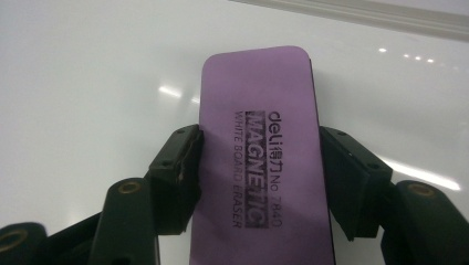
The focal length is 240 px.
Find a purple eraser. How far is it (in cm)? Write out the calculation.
Pixel: (261, 224)
Endpoints: (202, 155), (320, 155)
Apparent span = 320 - 202 = 118 px
Actual span ≈ 4.2 cm
Distance = focal length × actual span / apparent span = 240 × 4.2 / 118 = 8.5 cm
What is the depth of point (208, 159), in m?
0.090
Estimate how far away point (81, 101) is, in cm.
15.3
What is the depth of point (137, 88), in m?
0.150
